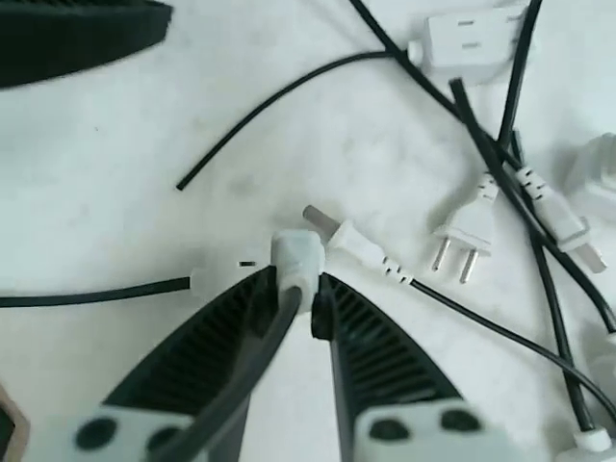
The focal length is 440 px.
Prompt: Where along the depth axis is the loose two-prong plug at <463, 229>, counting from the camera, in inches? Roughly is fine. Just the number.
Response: 7

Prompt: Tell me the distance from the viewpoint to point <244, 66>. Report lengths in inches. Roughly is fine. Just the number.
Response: 9

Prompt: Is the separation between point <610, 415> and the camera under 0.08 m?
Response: No

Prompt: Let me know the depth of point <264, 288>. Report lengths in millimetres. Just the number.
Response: 119

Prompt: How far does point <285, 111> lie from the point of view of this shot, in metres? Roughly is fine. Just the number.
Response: 0.21

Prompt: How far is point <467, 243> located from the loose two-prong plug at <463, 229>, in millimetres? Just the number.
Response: 6

